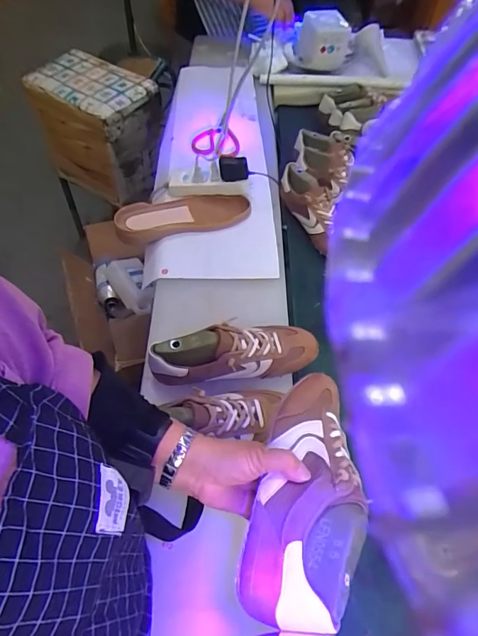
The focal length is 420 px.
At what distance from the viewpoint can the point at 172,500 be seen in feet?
1.674

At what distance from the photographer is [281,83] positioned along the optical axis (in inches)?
47.27

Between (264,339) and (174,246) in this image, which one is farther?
(174,246)

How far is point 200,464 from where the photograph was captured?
0.399 m

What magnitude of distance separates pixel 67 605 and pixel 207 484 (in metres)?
0.166

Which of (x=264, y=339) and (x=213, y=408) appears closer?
(x=213, y=408)

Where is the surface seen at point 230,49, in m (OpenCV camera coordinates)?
(-0.028, -0.858, 1.335)

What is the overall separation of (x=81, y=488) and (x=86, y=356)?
0.616 feet

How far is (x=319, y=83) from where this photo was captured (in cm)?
119.1

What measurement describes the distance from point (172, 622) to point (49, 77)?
152.5 cm

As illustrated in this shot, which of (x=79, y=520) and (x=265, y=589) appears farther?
(x=265, y=589)

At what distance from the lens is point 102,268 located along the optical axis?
1434 mm

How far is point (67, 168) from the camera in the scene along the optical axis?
1600 millimetres

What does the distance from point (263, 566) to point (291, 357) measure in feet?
1.150

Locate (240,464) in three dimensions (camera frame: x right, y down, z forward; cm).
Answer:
(0.2, 13.7, 39.3)

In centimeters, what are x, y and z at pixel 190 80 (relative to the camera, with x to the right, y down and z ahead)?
(-15.4, -75.4, 132.7)

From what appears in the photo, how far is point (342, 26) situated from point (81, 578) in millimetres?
1373

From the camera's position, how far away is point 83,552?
0.266 meters

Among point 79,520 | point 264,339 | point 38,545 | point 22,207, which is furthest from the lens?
point 22,207

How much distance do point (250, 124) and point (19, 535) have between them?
1077 millimetres

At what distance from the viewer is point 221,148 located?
1.022 meters

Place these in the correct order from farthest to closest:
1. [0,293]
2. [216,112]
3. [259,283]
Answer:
1. [216,112]
2. [259,283]
3. [0,293]

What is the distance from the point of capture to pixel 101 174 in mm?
1458
